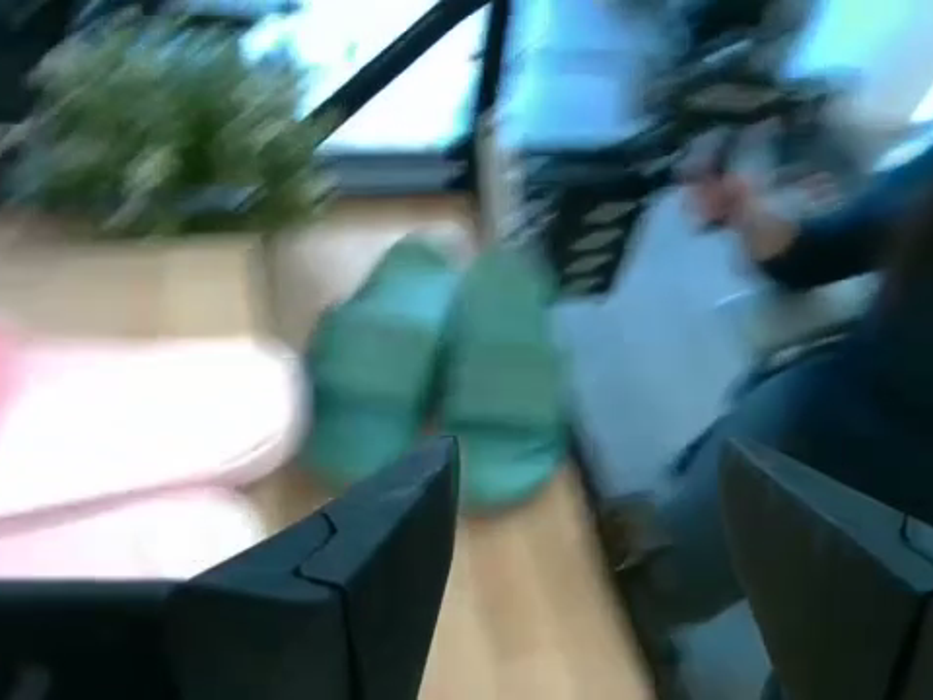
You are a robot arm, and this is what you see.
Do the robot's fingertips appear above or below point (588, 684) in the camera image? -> above
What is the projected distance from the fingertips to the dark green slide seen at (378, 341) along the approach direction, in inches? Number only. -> 14.8
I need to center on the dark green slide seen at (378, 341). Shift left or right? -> left
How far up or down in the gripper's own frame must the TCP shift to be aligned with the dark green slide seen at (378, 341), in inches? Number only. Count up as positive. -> -4.1
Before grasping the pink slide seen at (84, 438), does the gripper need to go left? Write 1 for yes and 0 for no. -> 1
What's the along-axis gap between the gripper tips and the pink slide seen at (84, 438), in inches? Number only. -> 6.1
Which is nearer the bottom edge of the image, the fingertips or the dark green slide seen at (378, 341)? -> the fingertips
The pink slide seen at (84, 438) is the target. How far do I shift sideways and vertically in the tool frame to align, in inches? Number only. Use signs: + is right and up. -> [-8.5, -3.0]
